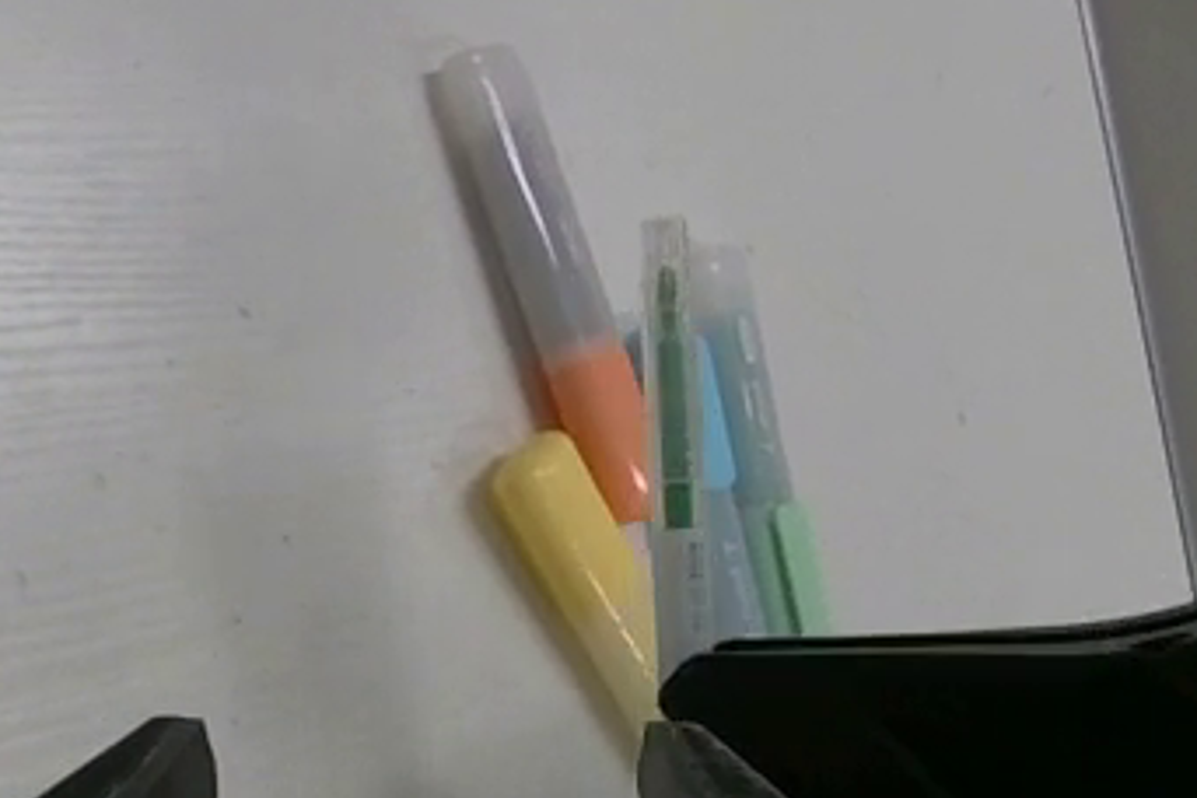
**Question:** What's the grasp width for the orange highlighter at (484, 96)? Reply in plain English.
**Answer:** Approximately 2.0 centimeters.

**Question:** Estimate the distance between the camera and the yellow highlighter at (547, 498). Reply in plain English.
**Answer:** Maybe 31.0 centimeters.

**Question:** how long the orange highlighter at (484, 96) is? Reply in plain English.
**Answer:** Roughly 11.4 centimeters at its longest.

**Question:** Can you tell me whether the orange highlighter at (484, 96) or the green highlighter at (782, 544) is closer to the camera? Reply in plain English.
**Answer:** Going with the orange highlighter.

